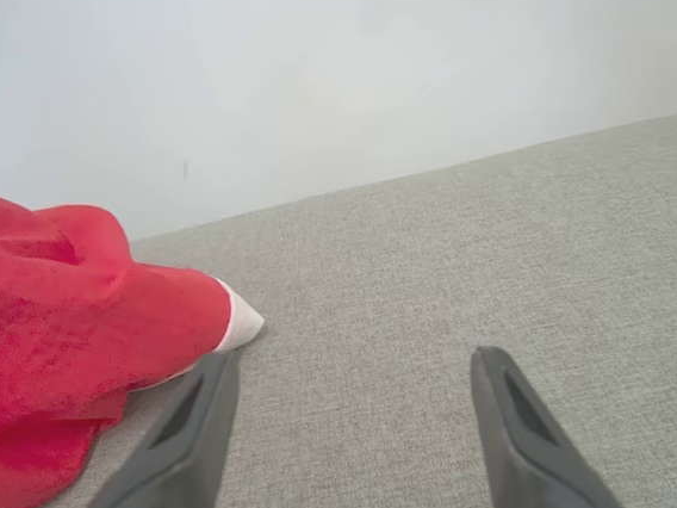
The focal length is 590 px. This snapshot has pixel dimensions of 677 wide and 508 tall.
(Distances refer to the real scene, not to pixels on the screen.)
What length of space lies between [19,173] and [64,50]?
0.418 ft

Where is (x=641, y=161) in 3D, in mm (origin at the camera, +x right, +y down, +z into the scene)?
(191, -58, 362)

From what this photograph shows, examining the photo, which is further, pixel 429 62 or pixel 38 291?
pixel 429 62

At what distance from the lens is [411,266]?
0.296m

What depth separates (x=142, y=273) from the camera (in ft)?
0.741

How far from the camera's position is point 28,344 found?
0.199 metres

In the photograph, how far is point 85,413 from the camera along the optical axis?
20.9 centimetres

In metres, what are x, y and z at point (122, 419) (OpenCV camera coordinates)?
(-0.088, 0.067, 0.234)

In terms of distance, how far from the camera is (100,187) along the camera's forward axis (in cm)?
59.8

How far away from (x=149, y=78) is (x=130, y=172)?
0.091 m

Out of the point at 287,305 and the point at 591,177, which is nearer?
the point at 287,305

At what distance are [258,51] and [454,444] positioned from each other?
44.9 centimetres

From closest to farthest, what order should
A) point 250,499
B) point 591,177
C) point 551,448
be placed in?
1. point 551,448
2. point 250,499
3. point 591,177

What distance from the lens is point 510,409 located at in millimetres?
87

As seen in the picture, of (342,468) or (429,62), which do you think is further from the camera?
(429,62)

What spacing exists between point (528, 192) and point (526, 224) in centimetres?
4.7

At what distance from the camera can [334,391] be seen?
0.736 feet

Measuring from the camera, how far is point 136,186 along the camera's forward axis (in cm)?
59.9

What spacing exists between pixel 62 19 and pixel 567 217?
45.9 centimetres

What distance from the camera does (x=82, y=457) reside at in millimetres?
214

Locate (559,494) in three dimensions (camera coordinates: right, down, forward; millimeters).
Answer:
(30, 32, 71)

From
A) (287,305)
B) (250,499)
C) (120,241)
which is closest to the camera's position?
(250,499)

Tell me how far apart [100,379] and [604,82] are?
1.757 ft
